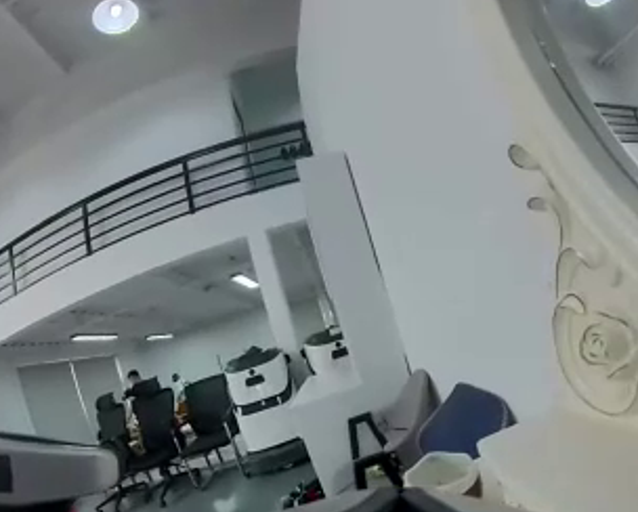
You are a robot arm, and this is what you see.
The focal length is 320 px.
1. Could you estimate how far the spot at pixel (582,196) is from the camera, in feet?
0.7 feet
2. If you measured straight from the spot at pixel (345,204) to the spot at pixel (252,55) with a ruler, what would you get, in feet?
11.6 feet
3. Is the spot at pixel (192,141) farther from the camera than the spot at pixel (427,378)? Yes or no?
yes
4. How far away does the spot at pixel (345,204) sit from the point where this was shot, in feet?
5.1 feet
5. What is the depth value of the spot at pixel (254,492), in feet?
6.9 feet
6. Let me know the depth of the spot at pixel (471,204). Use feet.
1.5 feet
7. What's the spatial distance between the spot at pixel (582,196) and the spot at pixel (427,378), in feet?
3.2 feet
